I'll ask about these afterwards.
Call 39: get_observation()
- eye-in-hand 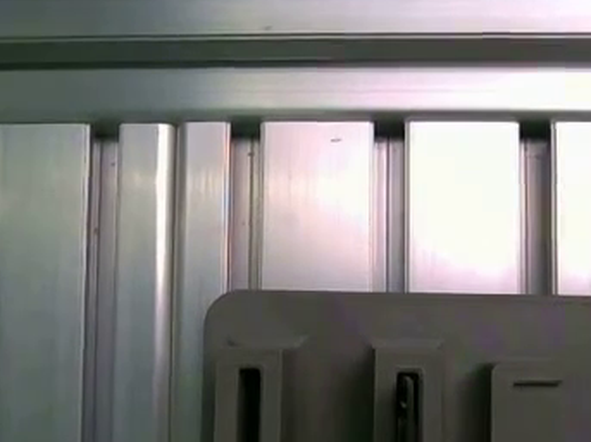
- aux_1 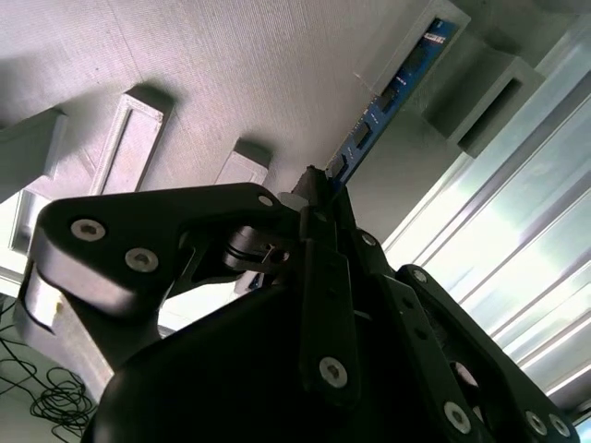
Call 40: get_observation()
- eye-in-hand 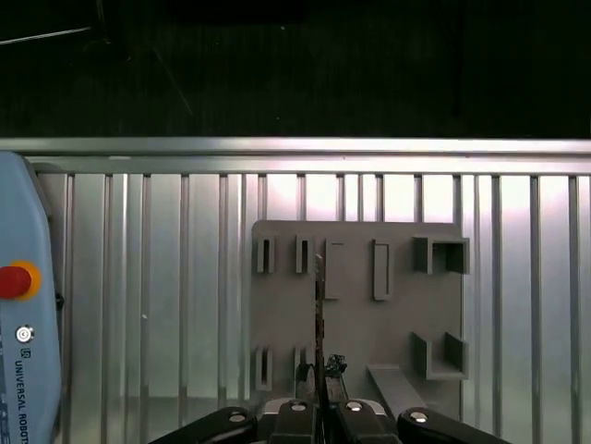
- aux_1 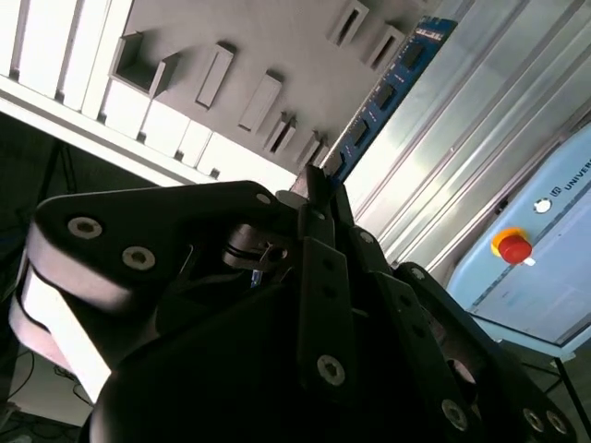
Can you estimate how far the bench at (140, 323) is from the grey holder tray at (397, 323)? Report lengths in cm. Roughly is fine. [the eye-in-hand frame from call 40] 26
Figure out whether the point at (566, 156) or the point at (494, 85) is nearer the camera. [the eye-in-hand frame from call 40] point at (566, 156)
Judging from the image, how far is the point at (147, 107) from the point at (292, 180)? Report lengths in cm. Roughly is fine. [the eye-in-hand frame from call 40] 100
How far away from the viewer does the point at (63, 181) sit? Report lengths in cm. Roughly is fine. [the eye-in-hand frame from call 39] 19
